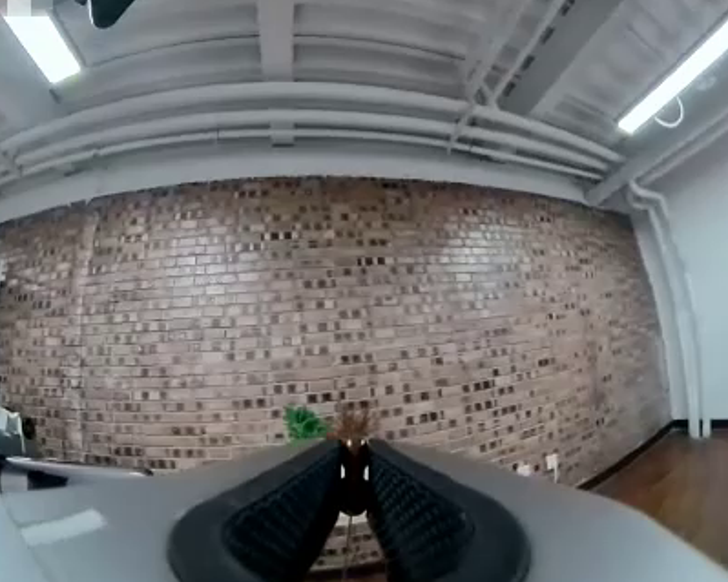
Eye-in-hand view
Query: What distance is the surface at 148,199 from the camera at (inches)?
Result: 56.5
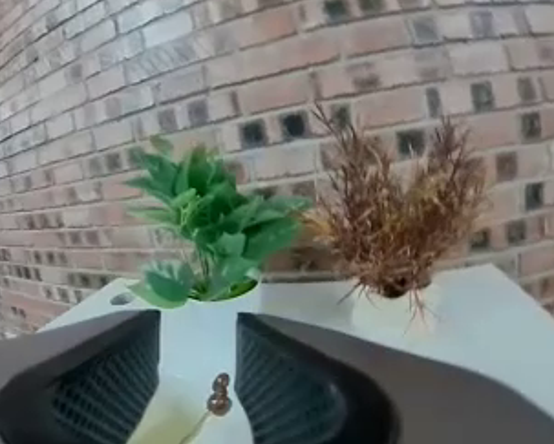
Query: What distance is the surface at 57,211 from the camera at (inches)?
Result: 23.2
